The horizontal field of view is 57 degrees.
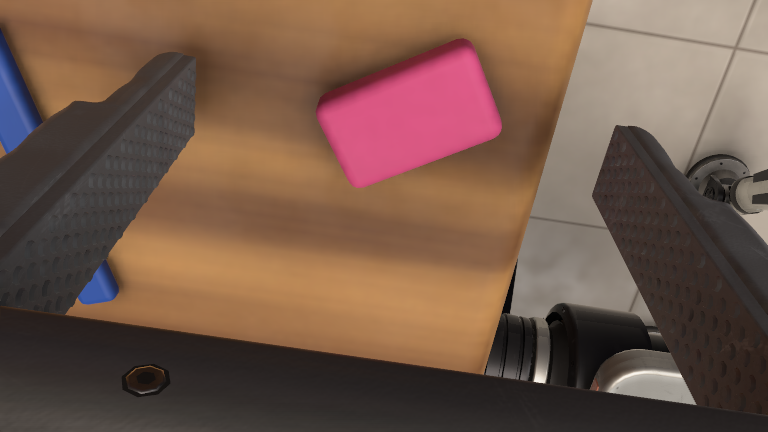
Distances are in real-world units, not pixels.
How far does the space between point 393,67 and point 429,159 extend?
2.9 cm

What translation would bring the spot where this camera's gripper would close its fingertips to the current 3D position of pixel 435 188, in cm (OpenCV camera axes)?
(1.2, 1.7, 2.4)

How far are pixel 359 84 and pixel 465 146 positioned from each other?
36 millimetres

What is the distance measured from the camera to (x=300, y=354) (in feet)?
0.259

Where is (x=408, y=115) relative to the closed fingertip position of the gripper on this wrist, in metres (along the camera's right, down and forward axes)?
(0.002, -0.003, -0.004)

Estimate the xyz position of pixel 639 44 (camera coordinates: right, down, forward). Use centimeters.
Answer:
(37.2, -25.0, 102.5)

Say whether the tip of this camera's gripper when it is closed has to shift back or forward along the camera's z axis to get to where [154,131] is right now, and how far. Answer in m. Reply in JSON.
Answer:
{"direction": "back", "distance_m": 0.038}

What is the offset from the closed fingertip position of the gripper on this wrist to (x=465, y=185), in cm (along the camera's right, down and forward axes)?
(2.1, 1.6, 2.4)

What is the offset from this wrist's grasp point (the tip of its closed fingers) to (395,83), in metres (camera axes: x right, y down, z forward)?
(-0.002, -0.012, -0.008)

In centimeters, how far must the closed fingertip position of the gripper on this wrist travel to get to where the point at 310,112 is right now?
3.2

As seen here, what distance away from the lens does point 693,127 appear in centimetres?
108.5

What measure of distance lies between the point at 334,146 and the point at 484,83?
0.047 m

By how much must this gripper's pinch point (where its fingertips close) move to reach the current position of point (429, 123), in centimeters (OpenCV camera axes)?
(0.8, -0.1, -0.3)

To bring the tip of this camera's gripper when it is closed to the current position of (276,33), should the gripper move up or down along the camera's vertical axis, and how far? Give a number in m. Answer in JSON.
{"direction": "up", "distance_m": 0.028}

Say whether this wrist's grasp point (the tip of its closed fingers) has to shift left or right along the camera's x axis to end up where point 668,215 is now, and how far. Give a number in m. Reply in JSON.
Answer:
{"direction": "right", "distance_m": 0.060}

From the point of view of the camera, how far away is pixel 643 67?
1.041 meters

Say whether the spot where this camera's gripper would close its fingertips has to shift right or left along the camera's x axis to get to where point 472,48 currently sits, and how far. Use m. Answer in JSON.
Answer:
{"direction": "right", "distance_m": 0.020}

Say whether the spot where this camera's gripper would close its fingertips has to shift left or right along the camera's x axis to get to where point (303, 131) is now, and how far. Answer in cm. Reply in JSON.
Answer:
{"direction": "left", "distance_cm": 3.1}

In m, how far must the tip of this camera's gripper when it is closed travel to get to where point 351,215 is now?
0.043

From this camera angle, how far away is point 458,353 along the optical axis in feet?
0.867
